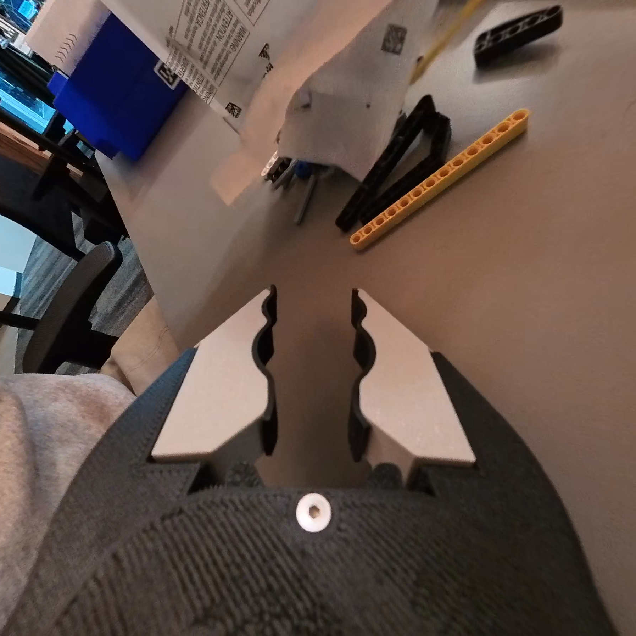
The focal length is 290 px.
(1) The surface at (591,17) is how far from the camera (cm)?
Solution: 14.4 centimetres.
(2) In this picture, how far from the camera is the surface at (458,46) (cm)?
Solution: Roughly 18.2 centimetres.
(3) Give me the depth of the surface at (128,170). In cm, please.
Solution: The surface at (128,170) sits about 44.2 centimetres away.
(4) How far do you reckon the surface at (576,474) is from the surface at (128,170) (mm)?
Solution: Around 588 millimetres.
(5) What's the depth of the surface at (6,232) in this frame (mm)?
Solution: 3526 millimetres.
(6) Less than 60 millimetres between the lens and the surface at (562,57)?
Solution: no
